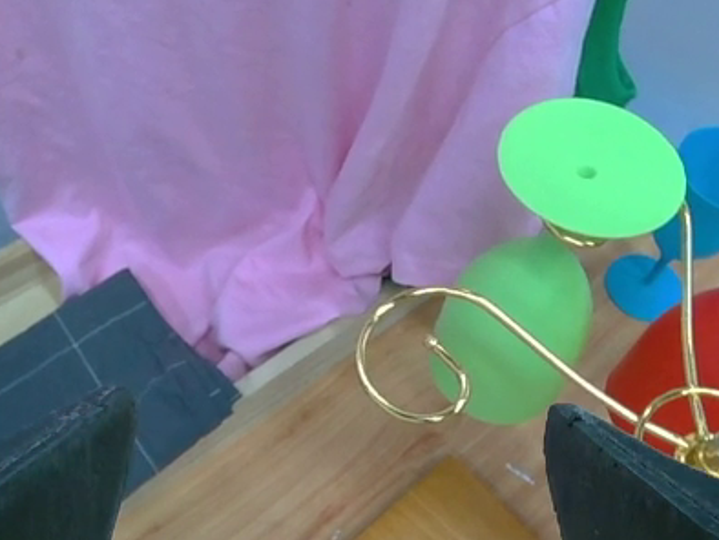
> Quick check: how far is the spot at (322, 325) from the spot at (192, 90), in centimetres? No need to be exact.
20
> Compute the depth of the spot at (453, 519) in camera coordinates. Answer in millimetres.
522
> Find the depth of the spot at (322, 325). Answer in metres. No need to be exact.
0.56
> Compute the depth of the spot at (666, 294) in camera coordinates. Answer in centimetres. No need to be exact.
66
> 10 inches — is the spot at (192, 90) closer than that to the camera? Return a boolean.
false
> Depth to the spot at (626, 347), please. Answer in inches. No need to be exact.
25
